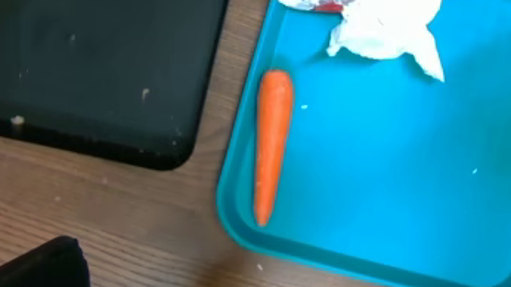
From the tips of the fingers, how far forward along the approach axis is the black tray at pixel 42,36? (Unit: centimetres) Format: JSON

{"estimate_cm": 32.7}

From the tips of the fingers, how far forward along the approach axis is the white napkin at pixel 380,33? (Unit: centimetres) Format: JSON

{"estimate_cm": 32.3}

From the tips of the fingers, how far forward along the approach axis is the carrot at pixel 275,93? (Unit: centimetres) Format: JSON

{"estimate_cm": 29.6}

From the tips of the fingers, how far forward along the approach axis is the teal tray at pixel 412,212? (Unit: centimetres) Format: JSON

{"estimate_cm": 27.8}

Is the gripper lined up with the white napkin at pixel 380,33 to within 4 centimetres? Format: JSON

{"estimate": false}

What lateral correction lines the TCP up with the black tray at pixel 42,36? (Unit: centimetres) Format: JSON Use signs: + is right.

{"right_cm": -23.9}

